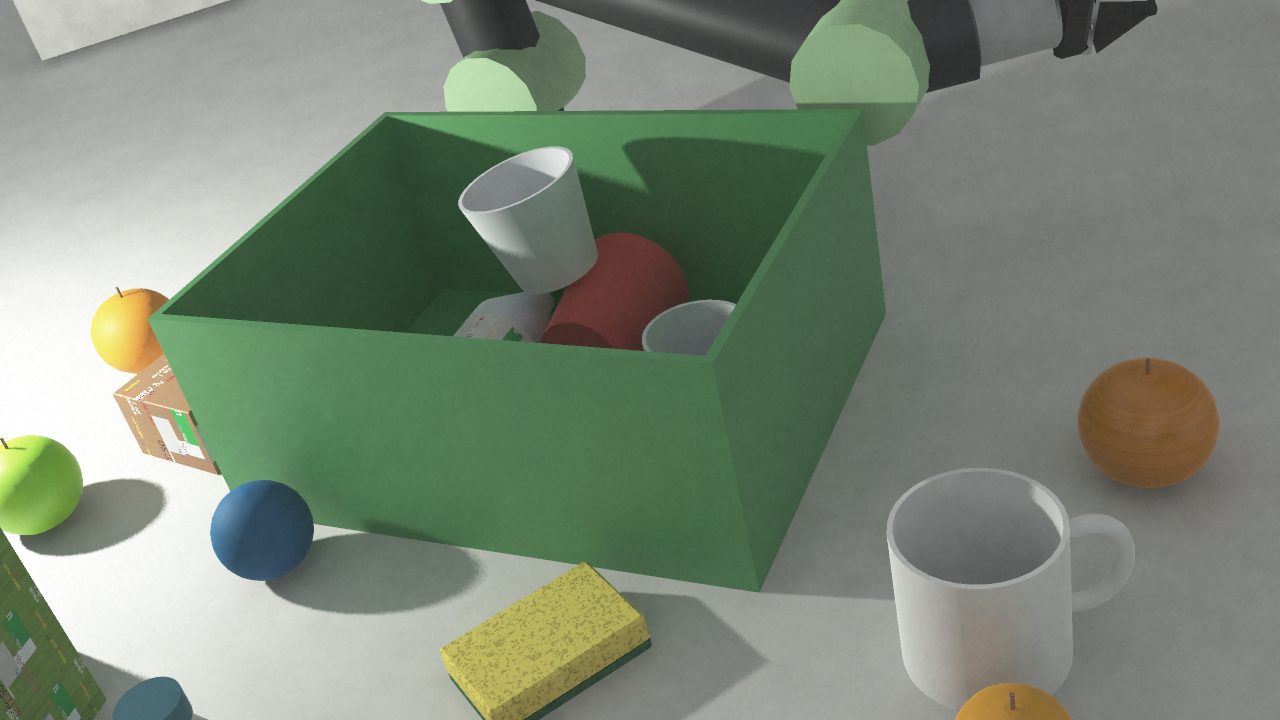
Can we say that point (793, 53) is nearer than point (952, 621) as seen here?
No

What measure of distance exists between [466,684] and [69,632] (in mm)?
319

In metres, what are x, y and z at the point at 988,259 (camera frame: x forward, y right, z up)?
(1.060, 0.273, 0.079)

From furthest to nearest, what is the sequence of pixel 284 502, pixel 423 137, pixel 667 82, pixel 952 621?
pixel 667 82 → pixel 423 137 → pixel 284 502 → pixel 952 621

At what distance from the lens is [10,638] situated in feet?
2.531

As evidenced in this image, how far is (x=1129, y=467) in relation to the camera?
31.02 inches

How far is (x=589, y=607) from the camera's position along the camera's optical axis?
793mm

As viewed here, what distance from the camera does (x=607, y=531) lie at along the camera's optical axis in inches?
32.79

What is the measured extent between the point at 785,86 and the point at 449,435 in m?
0.706

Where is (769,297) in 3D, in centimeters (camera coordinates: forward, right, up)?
(79.0, 7.6, 3.6)

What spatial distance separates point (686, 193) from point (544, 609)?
14.41 inches

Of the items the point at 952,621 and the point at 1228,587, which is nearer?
the point at 952,621

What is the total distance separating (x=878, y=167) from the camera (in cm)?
121.8

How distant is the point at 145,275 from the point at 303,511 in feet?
1.788

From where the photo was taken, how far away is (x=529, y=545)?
87.2 centimetres

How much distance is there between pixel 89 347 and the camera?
1.235m

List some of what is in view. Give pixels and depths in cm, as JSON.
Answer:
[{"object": "mug", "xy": [990, 548], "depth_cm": 75.4}, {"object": "sponge", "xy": [546, 647], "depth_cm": 77.3}]

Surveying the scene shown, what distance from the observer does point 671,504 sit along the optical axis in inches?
31.32
